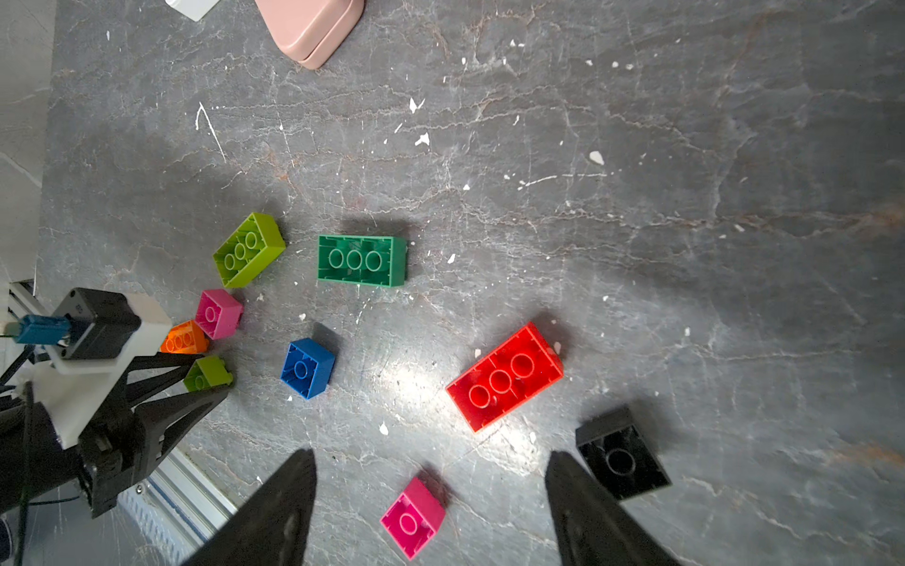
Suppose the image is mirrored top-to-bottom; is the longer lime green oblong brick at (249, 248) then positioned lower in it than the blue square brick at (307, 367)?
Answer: yes
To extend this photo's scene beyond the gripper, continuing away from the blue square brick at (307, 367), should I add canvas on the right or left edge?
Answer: right
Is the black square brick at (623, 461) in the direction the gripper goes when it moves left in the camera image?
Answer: no
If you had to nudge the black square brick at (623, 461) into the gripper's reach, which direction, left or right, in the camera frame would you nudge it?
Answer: left
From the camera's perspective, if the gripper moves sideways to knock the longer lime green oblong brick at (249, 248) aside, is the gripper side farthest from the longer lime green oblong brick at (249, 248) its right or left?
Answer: right
